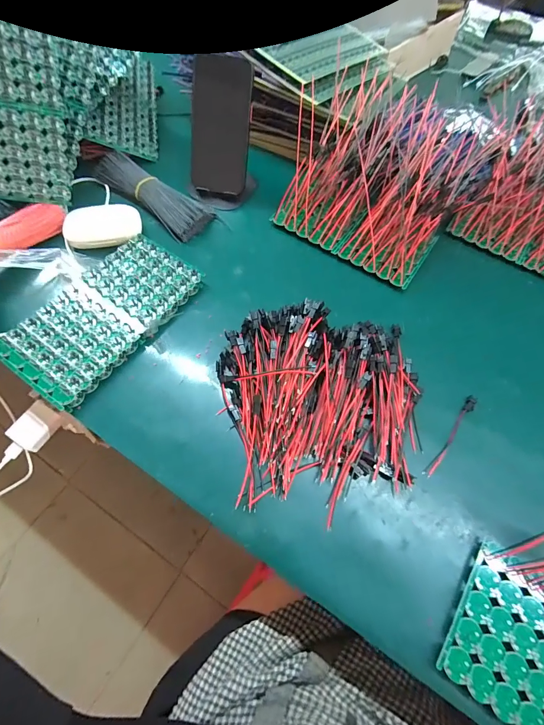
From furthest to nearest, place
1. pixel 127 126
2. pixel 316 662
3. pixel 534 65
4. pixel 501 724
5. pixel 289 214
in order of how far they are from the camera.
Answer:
pixel 534 65 → pixel 127 126 → pixel 289 214 → pixel 316 662 → pixel 501 724

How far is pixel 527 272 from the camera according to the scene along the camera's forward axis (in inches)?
17.77

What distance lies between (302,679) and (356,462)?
213 millimetres

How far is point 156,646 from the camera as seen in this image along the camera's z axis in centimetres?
81.4

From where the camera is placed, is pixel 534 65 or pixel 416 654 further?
pixel 534 65

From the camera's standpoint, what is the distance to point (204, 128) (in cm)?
45.0

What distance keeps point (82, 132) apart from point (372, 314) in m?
0.443

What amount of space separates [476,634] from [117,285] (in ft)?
1.536

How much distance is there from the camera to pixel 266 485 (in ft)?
1.069

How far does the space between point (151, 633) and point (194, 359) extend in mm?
799

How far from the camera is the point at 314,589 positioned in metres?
0.290

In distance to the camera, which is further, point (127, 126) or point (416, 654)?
point (127, 126)

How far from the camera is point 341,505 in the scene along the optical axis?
0.320 metres

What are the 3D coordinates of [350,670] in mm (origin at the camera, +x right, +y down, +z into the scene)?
(78, 303, 349)

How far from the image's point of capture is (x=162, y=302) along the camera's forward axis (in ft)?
1.312

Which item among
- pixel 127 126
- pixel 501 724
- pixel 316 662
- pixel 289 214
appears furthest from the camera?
pixel 127 126

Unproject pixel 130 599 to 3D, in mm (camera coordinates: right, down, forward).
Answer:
(-341, 572, 856)

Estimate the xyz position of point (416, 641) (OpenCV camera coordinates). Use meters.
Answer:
(0.115, 0.221, 0.281)

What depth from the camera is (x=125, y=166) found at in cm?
48.1

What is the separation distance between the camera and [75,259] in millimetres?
423

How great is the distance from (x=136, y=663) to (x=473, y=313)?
3.233 ft

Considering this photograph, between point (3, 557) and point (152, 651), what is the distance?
490mm

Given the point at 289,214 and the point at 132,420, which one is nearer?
the point at 132,420
